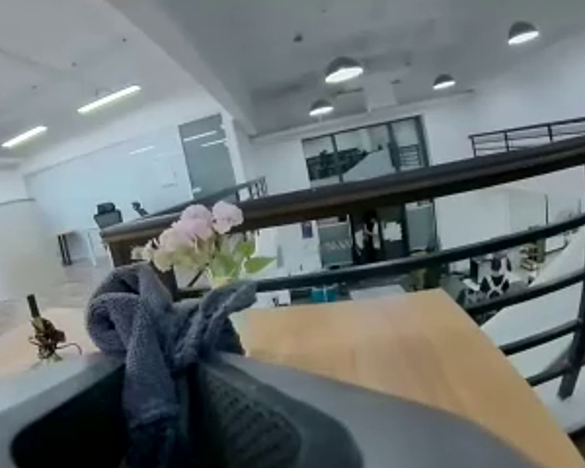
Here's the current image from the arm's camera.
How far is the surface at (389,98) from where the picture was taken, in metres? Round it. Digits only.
6.22

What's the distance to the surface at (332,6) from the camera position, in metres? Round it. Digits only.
3.83

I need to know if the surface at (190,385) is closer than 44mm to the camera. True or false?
False.

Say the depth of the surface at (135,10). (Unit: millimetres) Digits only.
1187

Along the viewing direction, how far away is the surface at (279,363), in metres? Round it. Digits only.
0.52

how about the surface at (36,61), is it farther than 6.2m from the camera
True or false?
False.

